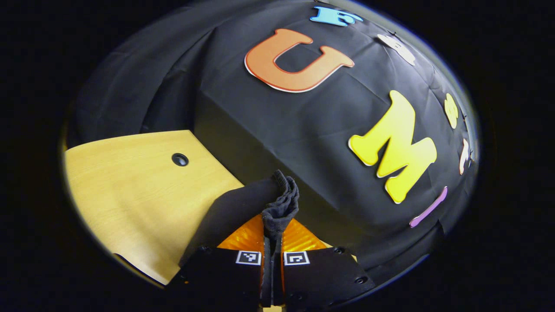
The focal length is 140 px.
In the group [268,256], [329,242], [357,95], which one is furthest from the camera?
[329,242]

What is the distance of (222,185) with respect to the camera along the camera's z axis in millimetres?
399

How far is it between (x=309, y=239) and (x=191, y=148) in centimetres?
48.2

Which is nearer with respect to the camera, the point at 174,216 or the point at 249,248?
the point at 249,248

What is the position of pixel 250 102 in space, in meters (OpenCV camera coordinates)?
(-0.070, -0.186, 0.368)

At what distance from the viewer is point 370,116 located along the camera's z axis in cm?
31.2

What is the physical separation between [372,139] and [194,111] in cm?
59.7

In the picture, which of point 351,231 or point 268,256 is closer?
point 268,256

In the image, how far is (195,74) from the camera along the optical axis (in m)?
0.374

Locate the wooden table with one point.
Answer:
(130, 190)

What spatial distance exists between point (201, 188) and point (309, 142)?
0.323 m

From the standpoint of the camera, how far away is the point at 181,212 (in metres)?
0.224

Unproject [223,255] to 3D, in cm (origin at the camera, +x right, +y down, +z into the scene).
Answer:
(-3.0, 6.4, 6.0)

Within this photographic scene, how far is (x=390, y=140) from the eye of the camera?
304 mm

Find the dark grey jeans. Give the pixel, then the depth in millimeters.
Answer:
(279, 203), 129 millimeters

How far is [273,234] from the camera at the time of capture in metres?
0.097

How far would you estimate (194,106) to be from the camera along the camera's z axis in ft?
1.380

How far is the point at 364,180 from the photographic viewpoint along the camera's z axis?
0.344 m

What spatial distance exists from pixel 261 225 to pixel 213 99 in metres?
0.442
